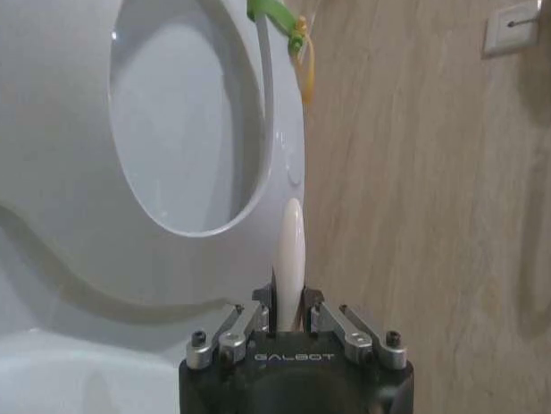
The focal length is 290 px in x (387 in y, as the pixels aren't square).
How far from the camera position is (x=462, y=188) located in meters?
0.608

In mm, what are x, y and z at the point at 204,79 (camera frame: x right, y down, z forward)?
(-105, -142, 430)

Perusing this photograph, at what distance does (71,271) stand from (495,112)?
0.760m

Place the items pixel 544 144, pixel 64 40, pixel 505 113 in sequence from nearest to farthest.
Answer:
pixel 64 40 → pixel 544 144 → pixel 505 113

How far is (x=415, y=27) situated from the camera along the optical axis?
2.618 ft

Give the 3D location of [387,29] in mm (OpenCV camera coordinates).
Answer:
(332, -396, 861)

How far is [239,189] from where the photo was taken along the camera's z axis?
44.0 centimetres

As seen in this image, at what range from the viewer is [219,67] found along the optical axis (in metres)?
0.451

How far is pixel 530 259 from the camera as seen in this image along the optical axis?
501 mm

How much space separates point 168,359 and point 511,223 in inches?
23.97

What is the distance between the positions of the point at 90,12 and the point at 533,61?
0.773 metres

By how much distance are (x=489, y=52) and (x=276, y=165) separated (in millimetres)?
586

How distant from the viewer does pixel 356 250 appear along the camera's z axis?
2.331 ft

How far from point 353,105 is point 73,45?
0.755 meters

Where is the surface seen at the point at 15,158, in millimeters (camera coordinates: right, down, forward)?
(-191, -27, 212)

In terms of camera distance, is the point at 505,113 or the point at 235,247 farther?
the point at 505,113

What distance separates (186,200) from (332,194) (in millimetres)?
503

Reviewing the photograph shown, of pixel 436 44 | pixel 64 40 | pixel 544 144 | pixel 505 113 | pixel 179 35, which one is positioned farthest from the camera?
pixel 436 44

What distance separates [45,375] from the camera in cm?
24.8

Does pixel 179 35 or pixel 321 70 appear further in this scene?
pixel 321 70

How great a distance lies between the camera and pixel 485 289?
529 millimetres

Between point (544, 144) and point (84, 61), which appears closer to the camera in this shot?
point (84, 61)

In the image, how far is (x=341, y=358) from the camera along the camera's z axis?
0.420 ft
